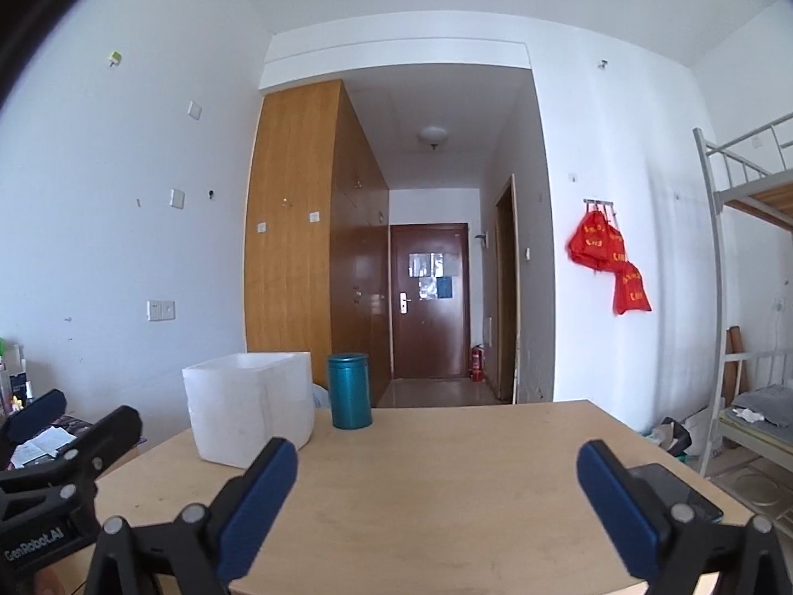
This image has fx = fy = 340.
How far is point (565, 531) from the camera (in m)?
0.307
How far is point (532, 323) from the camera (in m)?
2.234
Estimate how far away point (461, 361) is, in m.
4.458
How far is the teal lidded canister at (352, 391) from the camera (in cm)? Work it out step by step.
Actual size ≈ 8.1 cm
Endpoints: (329, 393), (369, 390)
Apparent size = √((369 - 329)² + (393 - 390)²) = 40 px
Depth = focal length · actual size / apparent size = 340 · 8.1 / 40 = 68.8 cm
